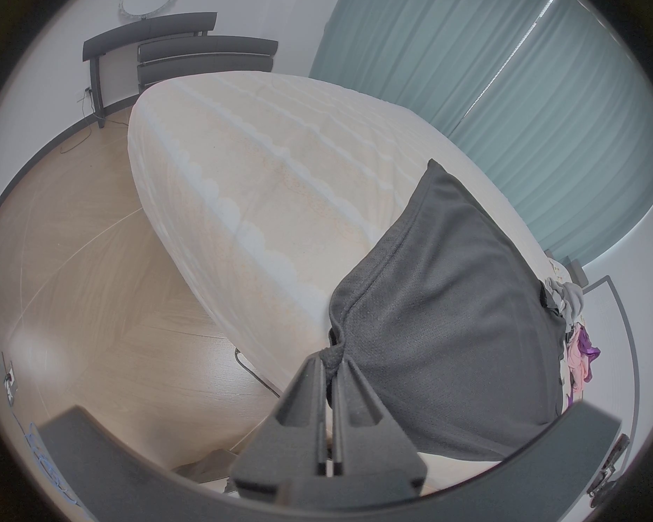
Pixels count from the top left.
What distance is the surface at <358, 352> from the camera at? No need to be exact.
~97 millimetres

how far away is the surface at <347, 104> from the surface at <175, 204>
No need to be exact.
~435 millimetres

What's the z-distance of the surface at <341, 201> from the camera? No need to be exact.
~150 millimetres

